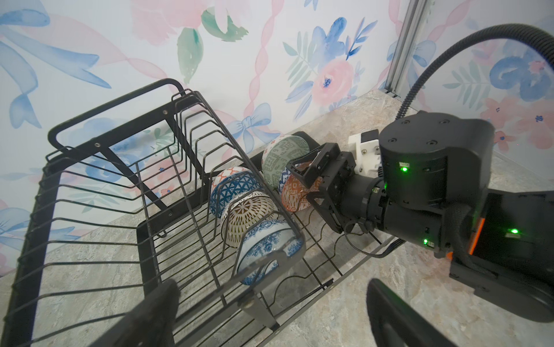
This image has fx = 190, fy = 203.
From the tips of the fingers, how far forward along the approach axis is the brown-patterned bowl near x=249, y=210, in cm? 22.2 cm from the fingertips.
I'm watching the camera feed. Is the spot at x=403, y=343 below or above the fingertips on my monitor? The spot at x=403, y=343 appears below the fingertips in the 2D image.
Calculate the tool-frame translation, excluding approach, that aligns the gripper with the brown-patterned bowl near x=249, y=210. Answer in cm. In the tool frame, pointing the fingers straight at the brown-patterned bowl near x=249, y=210 calls for a shift of 3.8 cm left and 11.3 cm down.
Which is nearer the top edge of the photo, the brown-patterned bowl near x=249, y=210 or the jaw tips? The brown-patterned bowl near x=249, y=210 is nearer the top of the photo than the jaw tips.
